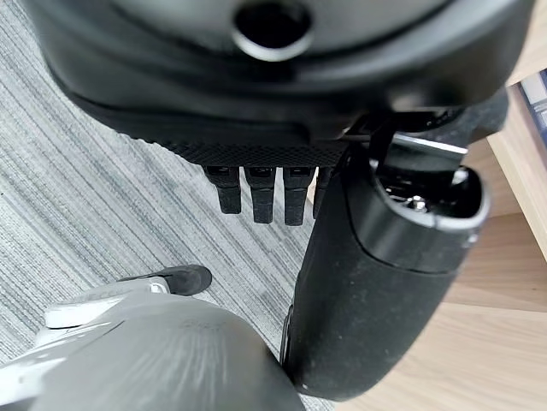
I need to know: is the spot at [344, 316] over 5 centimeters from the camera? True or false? true
